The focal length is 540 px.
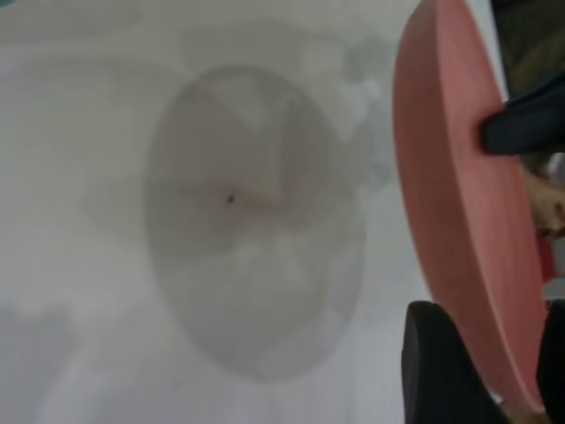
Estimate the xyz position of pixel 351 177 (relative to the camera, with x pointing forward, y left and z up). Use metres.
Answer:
(0.431, -0.051, 0.032)

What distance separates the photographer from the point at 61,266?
0.835 feet

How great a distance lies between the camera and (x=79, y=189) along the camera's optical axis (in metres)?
0.266

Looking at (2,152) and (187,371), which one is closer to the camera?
(2,152)

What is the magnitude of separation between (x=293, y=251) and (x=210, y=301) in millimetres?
79

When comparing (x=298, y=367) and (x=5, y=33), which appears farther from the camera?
(x=298, y=367)

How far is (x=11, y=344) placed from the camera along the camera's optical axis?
9.23 inches

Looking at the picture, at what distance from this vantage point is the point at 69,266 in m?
0.257

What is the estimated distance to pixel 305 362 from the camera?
0.364 metres

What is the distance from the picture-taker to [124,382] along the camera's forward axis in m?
0.269

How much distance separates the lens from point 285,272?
36.3cm

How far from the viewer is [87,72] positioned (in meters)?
0.279

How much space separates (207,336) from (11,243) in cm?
11.7

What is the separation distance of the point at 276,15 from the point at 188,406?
0.271m

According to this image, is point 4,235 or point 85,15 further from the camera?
point 85,15

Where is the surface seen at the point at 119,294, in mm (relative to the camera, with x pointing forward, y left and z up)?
(274, 85, -38)

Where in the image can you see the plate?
[458, 212]

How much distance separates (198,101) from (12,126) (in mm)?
111
